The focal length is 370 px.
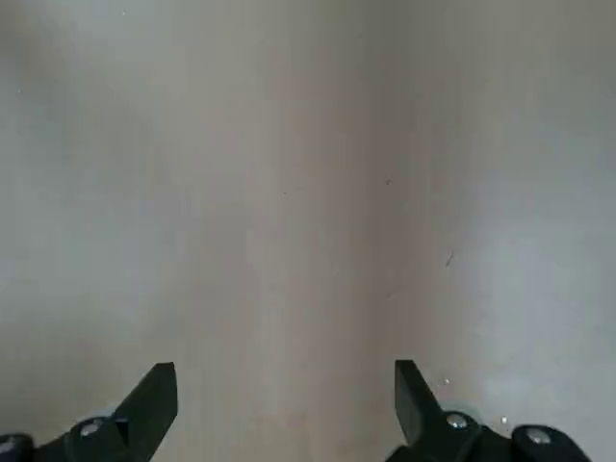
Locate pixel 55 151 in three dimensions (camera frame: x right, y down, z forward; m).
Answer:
(-0.257, -0.082, 0.374)

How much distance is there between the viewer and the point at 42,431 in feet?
1.318

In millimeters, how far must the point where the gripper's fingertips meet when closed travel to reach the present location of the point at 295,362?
251

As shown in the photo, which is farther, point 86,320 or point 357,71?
point 86,320

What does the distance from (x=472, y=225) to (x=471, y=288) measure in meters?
0.065

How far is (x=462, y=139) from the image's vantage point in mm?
370

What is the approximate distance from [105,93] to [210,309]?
241 mm

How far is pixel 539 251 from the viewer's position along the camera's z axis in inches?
14.96

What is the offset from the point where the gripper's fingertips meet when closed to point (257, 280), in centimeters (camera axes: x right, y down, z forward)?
(-4.5, -0.5, 22.9)

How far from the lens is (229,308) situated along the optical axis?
38.8 cm

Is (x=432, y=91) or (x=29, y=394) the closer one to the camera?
(x=432, y=91)

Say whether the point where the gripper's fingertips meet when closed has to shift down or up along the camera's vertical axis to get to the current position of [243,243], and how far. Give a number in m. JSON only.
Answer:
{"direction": "up", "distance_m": 0.043}

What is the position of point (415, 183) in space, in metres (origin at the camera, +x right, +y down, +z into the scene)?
(0.107, -0.049, 0.375)

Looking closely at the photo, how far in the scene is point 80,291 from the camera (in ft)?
1.271

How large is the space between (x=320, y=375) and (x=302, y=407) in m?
0.041

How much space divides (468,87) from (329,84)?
5.40 inches

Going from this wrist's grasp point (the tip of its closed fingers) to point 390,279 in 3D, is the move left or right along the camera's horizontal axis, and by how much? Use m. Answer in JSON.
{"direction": "right", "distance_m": 0.092}

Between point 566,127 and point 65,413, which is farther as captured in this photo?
point 65,413

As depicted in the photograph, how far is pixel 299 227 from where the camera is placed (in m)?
0.380

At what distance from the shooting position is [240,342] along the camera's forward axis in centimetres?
39.1

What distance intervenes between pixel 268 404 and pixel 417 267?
0.215 metres

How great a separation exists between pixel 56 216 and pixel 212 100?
200 millimetres

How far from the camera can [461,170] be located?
1.225ft

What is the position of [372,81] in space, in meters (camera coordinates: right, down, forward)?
(0.062, -0.149, 0.366)

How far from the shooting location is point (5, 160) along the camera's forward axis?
0.375m
